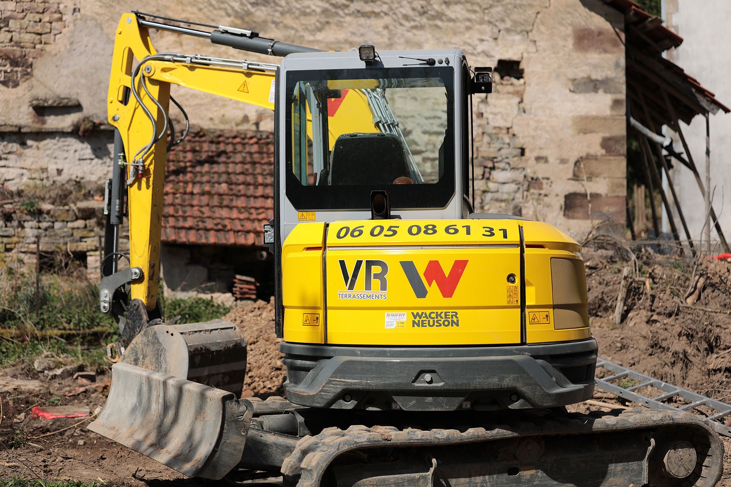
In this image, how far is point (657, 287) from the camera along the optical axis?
8.53m

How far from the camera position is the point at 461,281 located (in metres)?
3.91

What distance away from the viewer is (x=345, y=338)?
157 inches

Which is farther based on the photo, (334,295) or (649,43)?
(649,43)

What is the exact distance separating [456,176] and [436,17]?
27.6 feet

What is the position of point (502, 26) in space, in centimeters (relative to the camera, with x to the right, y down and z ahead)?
(238, -378, 1173)

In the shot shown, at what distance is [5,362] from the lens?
8305 mm

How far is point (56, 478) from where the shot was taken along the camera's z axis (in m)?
5.05

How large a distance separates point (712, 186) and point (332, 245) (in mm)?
12813

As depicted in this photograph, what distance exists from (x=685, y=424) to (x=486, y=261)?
1.84 m

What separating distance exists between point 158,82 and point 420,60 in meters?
2.59

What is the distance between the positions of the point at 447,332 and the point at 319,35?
30.2 ft

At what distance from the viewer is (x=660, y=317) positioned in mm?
7938

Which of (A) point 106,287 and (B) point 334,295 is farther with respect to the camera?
(A) point 106,287

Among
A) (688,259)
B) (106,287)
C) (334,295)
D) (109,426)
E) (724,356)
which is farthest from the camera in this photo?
(688,259)

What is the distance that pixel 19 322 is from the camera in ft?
30.3

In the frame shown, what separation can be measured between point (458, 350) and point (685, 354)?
4.45 m

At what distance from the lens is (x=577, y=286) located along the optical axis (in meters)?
4.18

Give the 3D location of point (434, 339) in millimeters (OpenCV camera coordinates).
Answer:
(402, 554, 3912)

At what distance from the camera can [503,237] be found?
157 inches

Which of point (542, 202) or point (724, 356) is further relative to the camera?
point (542, 202)

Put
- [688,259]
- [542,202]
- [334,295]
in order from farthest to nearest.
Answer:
[542,202] → [688,259] → [334,295]

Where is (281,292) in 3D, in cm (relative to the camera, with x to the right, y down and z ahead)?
(-56, 33, 450)
